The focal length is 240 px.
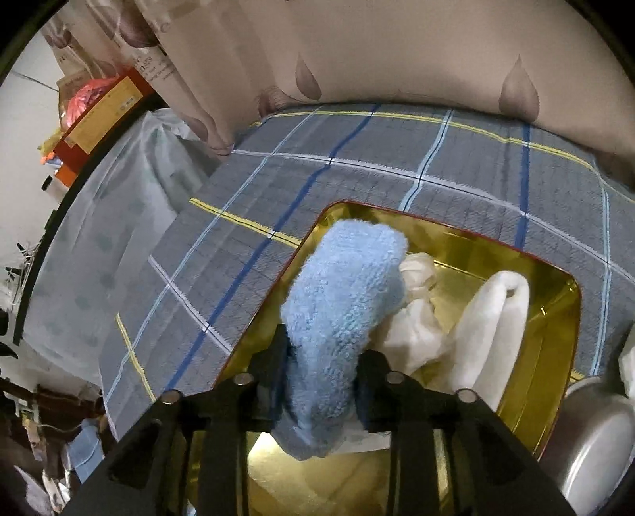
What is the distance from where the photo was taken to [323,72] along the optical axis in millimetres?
255

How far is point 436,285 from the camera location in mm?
153

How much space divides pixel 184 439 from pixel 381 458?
0.121 meters

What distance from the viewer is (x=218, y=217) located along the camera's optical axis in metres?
0.287

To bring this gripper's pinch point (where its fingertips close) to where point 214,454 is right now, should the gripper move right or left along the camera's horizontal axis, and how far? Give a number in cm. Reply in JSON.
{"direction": "left", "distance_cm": 2.6}

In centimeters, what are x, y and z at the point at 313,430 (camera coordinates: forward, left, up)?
(8.1, 0.1, -6.3)

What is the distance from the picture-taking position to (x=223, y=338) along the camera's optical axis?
19.9 cm

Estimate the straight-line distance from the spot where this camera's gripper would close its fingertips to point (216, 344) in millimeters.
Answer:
118

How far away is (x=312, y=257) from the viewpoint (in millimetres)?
126

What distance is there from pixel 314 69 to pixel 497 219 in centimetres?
29.8

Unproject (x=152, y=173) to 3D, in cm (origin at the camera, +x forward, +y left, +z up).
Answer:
(55.8, 47.7, 27.9)

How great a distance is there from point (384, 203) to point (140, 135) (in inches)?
28.67

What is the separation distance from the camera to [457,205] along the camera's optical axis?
175 mm

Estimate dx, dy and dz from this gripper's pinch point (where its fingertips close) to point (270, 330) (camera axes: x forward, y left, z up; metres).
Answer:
(0.020, 0.030, -0.002)

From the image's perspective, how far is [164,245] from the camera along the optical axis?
31.1 centimetres

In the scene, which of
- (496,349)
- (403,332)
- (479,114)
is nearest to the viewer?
(496,349)

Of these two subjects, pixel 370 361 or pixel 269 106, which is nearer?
pixel 370 361

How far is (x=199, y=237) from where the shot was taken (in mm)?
283

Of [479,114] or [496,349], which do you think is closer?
[496,349]

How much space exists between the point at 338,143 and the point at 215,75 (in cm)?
27.7

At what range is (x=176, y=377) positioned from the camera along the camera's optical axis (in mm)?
196

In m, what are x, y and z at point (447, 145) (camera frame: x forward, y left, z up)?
(0.208, -0.139, 0.130)

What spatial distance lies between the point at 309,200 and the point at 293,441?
0.208m

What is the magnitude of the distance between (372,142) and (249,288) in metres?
0.207

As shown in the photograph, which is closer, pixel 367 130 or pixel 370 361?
pixel 370 361

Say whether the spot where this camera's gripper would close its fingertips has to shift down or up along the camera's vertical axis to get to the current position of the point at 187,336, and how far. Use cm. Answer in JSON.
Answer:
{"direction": "down", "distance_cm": 3.1}

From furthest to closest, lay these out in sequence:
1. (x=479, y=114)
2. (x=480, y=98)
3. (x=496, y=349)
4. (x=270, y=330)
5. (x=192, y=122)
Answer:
(x=192, y=122), (x=479, y=114), (x=480, y=98), (x=270, y=330), (x=496, y=349)
